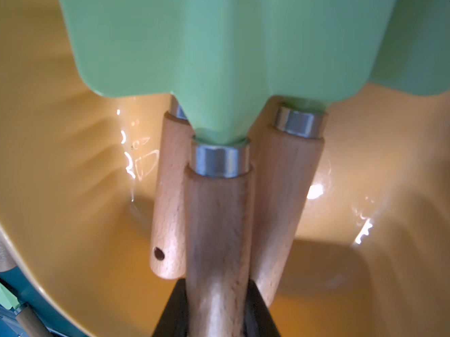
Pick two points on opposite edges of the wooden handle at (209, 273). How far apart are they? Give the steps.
Physical span ≈ 1.9 cm
Opposite edges: (186, 273), (248, 273)
Apparent span = 248 - 186 = 62 px
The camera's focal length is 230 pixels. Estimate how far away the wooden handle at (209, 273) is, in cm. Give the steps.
Distance from the camera = focal length × physical span / apparent span = 230 × 1.9 / 62 = 7.0 cm
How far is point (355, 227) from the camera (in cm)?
10.8
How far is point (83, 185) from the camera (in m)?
0.111
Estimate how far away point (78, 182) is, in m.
0.108
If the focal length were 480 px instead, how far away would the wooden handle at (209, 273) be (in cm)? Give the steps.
Distance from the camera = focal length × physical span / apparent span = 480 × 1.9 / 62 = 14.7 cm
